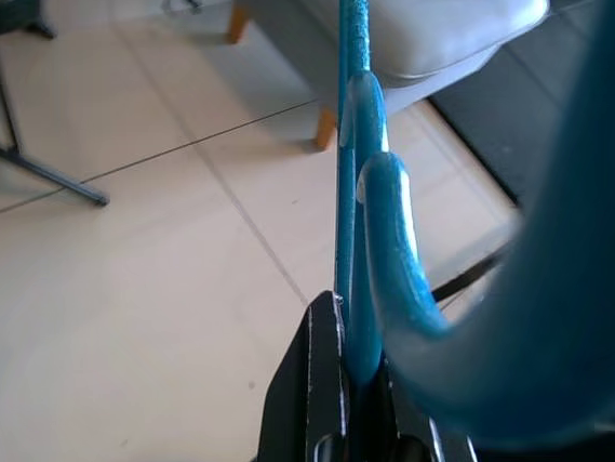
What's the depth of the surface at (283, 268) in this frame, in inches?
35.8
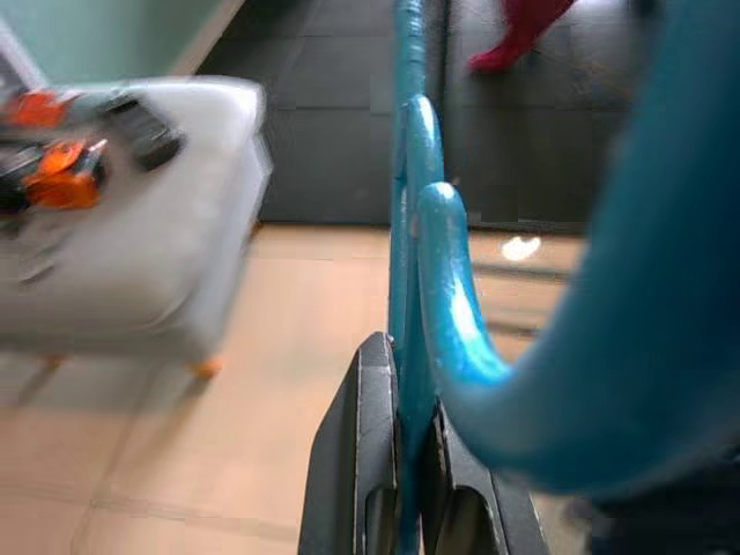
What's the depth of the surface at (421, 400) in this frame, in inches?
2.9
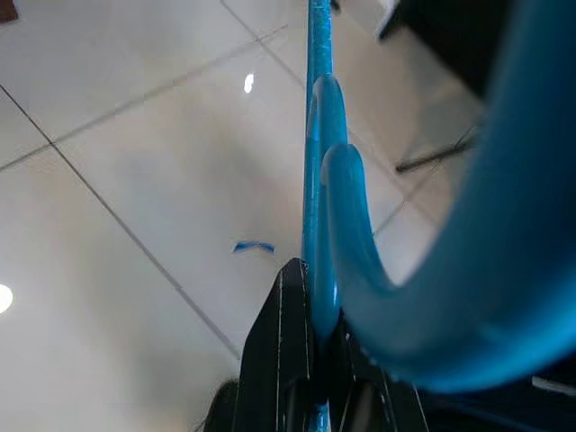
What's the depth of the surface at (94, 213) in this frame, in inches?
28.8
